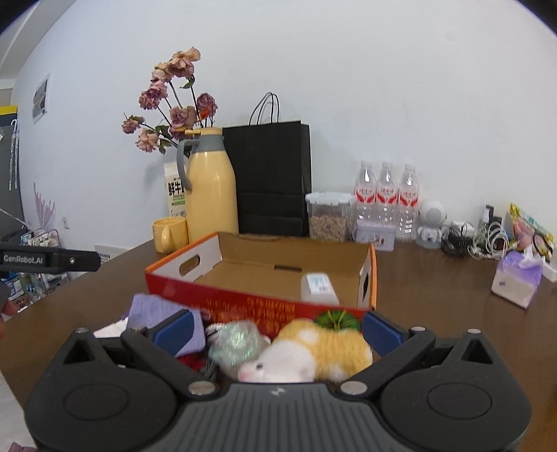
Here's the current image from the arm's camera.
sensor-to-point at [305, 342] distance ... 23.5 centimetres
the point at [78, 225] to the point at [446, 306] straight line ... 180.1 centimetres
the point at [315, 116] distance from lens ... 69.3 centimetres
the point at [446, 306] camera depth ... 37.2 centimetres
the point at [409, 186] depth (from camera) ... 64.2 centimetres
the point at [369, 168]-to-point at [161, 195] depth gap ... 29.0 centimetres
point-to-point distance the point at [161, 195]–the point at [305, 342] ... 94.4 centimetres
